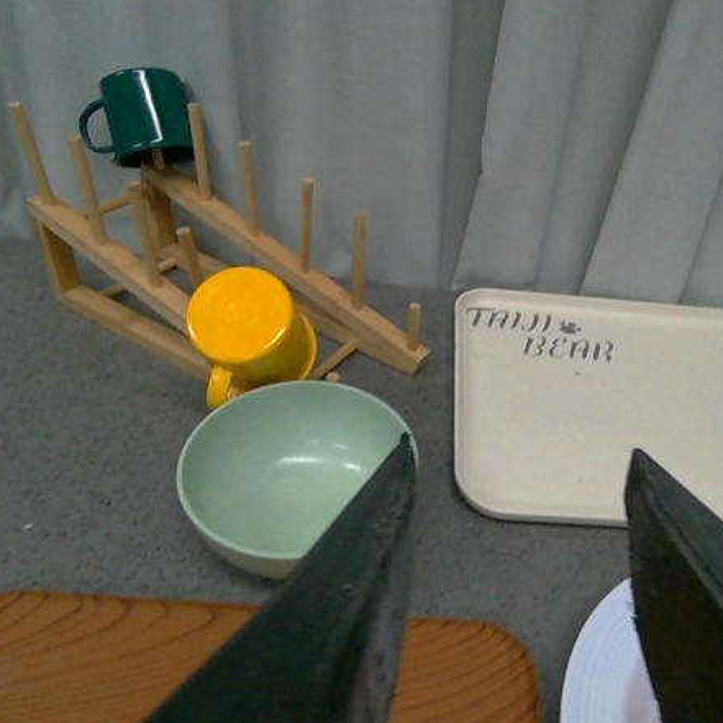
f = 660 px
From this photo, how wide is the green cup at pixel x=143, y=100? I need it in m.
0.096

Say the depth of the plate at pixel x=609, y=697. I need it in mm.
310

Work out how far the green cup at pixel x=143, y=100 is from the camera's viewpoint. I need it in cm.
54.3

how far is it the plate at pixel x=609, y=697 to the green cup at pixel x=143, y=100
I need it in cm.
55.2

